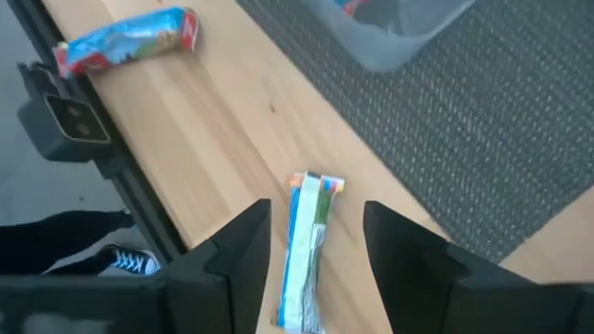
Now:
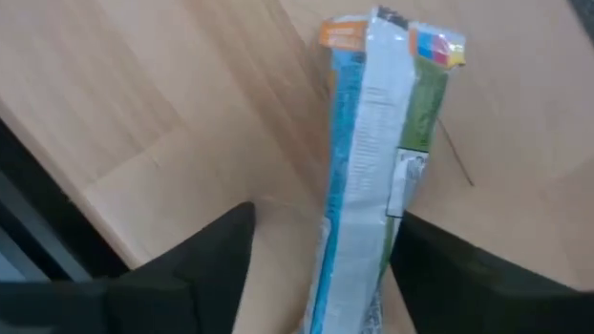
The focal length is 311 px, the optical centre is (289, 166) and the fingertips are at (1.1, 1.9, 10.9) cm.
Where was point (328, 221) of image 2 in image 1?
[288, 252]
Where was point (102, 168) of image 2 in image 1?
[203, 230]
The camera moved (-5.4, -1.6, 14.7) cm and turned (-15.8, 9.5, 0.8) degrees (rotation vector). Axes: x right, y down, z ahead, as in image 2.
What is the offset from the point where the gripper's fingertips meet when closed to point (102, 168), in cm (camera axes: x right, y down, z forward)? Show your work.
In image 1: (203, 230)
Lens distortion: small
Without the rotation = (203, 230) rotated by (15.8, -9.5, -0.8) degrees = (147, 146)
Shift in x = 147 − 102 = 45 px
Pixels from centre = 147 − 289 = -142 px
Depth = (focal length × move right − pixels from centre × move ahead) / shift = (311 × (-5.4) − (-142) × 14.7) / 45 = (-1679.4 − (-2087.4)) / 45 = 408 / 45 = 9.1 cm
Right of the camera = (x − centre x) × depth / focal length = (102 − 289) × 9.1 / 311 = -5.5 cm
Down from the camera = (y − centre y) × depth / focal length = (168 − 166) × 9.1 / 311 = 0.1 cm
Offset = (right, down, depth) − fingertips = (-5.5, 0.1, 9.1) − (1.1, 1.9, 10.9) = (-6.6, -1.8, -1.8) cm
Is that point where the fingertips would close? no
